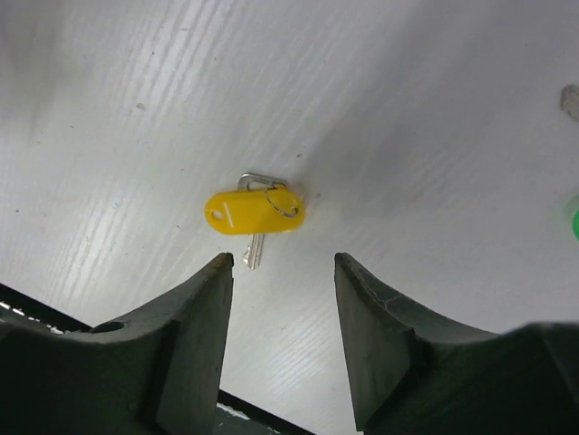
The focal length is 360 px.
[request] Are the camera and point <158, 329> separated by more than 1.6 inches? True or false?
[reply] true
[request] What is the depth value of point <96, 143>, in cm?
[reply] I'd estimate 15.8 centimetres.
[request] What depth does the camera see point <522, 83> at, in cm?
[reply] Looks like 13.0 centimetres.
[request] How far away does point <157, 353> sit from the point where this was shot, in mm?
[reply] 62 millimetres from the camera.
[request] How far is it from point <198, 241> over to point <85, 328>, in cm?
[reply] approx 11.3 centimetres
